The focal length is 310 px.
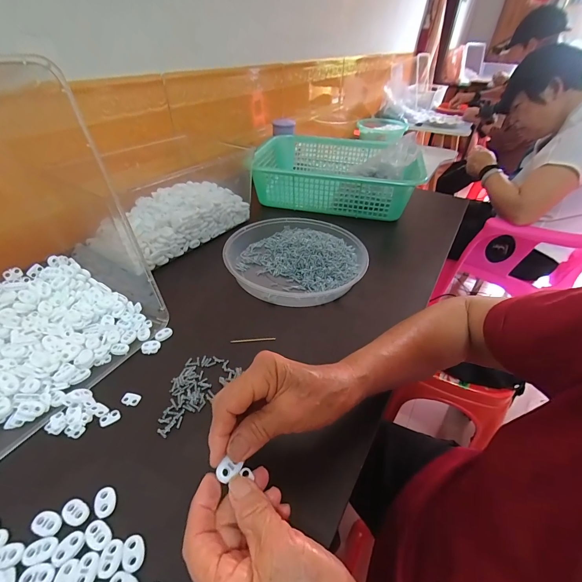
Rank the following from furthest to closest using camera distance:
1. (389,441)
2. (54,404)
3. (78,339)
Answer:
(389,441) > (78,339) > (54,404)

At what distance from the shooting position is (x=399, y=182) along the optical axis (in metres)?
0.60

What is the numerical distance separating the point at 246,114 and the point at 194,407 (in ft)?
2.70

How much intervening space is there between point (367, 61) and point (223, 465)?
5.849 feet

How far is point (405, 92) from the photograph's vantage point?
214.5 cm

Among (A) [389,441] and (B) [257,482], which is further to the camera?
(A) [389,441]

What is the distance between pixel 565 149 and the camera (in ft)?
3.00

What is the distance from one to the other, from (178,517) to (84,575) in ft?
0.22

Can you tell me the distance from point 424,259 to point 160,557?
2.789 ft

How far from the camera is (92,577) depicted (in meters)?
0.23

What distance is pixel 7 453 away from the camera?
0.959 feet

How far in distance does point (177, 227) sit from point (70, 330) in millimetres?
232

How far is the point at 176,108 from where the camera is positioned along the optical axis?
0.69m

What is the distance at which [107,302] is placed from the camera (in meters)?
0.42

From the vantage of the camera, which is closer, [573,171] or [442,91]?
[573,171]

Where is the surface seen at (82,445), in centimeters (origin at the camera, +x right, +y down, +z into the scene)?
(-20.2, 14.9, 30.2)

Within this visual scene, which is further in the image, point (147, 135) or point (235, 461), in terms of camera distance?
point (147, 135)

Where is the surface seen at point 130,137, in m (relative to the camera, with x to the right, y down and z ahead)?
(-0.320, -0.306, 0.622)

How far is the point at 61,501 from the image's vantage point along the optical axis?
26.3 centimetres

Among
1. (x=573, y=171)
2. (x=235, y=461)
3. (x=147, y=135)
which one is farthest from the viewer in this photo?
(x=573, y=171)

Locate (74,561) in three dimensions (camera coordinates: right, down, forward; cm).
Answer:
(-16.2, 20.2, 23.3)

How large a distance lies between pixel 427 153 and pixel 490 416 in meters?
1.24

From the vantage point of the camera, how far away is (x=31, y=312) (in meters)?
0.38
